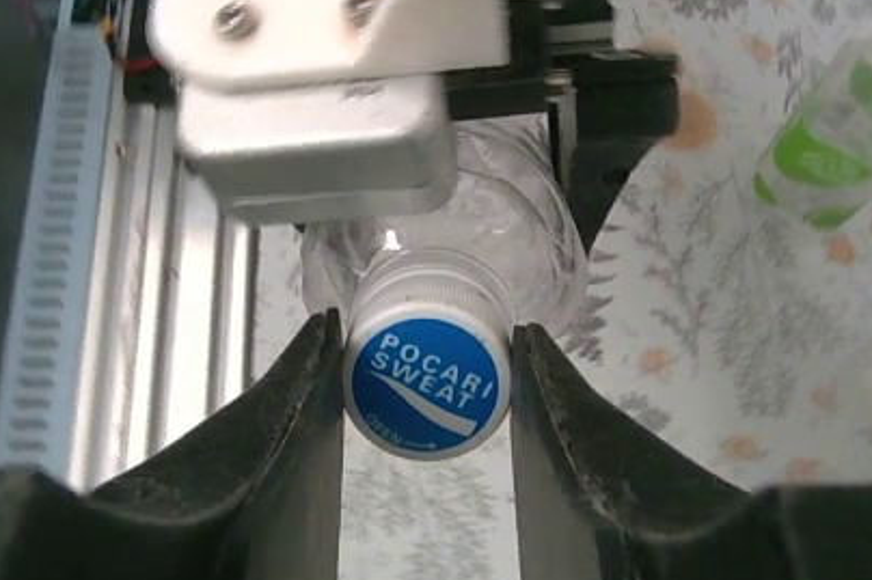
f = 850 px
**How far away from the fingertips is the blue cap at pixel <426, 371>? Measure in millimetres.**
The gap is 34 millimetres.

